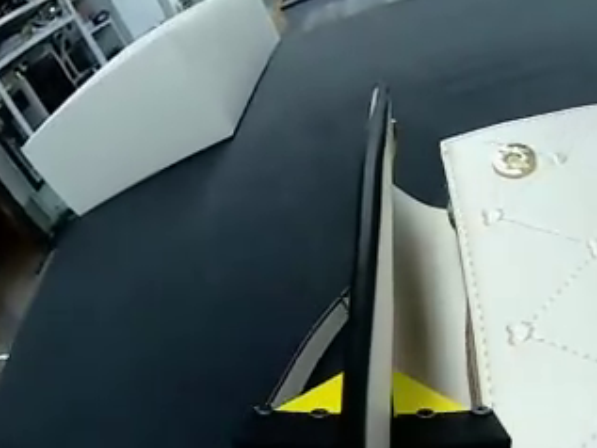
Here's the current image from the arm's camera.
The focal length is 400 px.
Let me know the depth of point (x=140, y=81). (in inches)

16.5 in

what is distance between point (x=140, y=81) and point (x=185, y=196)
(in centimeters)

15.0 cm

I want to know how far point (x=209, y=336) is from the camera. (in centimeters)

25.5 cm

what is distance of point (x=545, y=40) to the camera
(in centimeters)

33.0 cm

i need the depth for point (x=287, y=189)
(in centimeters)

33.3 cm

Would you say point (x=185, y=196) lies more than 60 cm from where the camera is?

no

